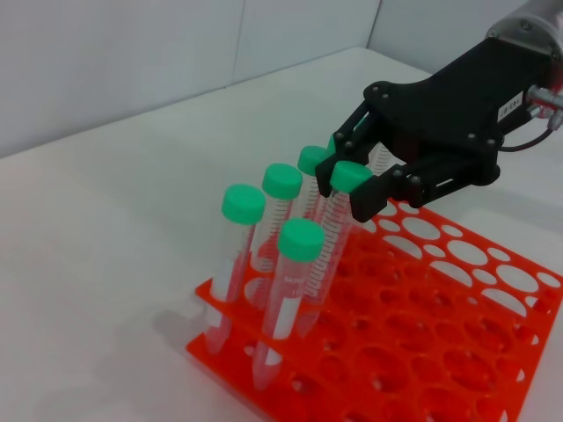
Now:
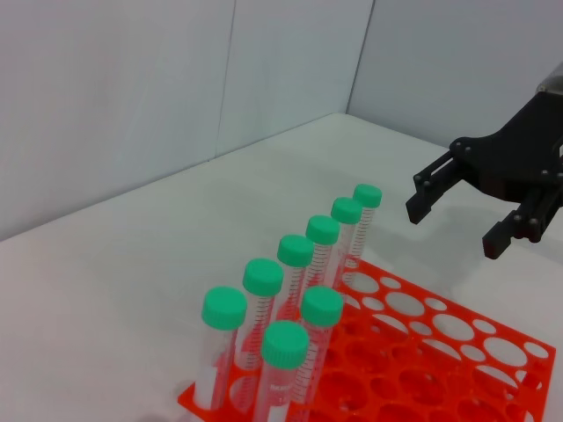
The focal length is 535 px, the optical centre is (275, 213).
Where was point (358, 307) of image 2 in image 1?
[374, 227]
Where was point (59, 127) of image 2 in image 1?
[76, 36]
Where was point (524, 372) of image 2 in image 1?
[535, 298]
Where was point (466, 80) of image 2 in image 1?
[494, 17]
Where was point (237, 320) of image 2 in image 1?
[256, 215]
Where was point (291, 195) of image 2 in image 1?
[308, 125]
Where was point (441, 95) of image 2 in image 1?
[467, 32]
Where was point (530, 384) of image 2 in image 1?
[539, 309]
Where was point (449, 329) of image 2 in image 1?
[463, 254]
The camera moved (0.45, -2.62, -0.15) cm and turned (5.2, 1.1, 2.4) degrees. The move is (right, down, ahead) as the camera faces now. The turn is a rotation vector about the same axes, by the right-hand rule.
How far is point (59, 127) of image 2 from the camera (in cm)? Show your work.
Same point in image 1: (76, 36)
Lens distortion: small
Without the rotation = (76, 36) rotated by (-5.2, -1.1, -2.4) degrees = (63, 96)
Parallax in y = 96 - 127 = -31 px
Pixels from centre = 96 - 213 = -117 px
Depth = (focal length · move down - pixels from centre · move ahead) / parallax = (535 · (-2.62) - (-117) · (-0.15)) / (-31) = (-1401.7 - 17.55) / (-31) = -1419.25 / (-31) = 45.8 cm
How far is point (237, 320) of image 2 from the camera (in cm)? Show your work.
Same point in image 1: (256, 215)
Lens distortion: small
Without the rotation = (256, 215) rotated by (-5.2, -1.1, -2.4) degrees = (247, 265)
Parallax in y = 265 - 320 = -55 px
Pixels from centre = 265 - 213 = 52 px
Depth = (focal length · move down - pixels from centre · move ahead) / parallax = (535 · (-2.62) - 52 · (-0.15)) / (-55) = (-1401.7 - (-7.8)) / (-55) = -1393.9 / (-55) = 25.3 cm
